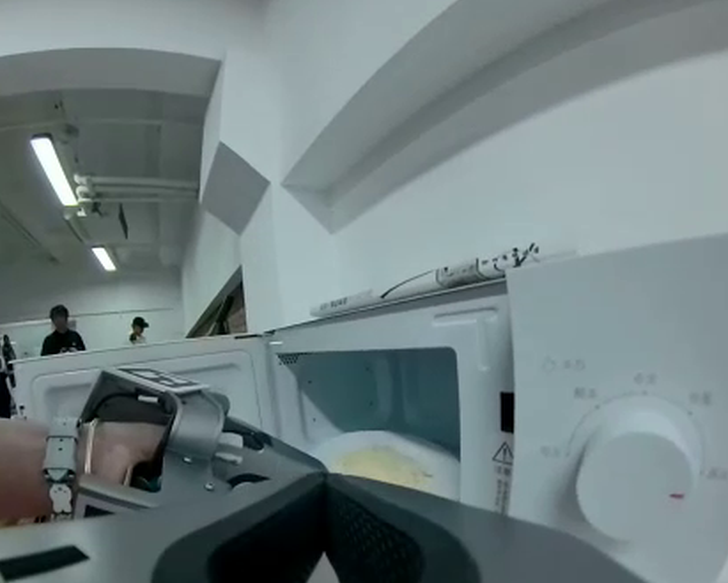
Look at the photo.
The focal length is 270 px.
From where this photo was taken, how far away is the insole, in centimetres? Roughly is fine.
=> insole not found
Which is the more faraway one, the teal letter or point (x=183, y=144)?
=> not found
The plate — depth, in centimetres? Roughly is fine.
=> 31
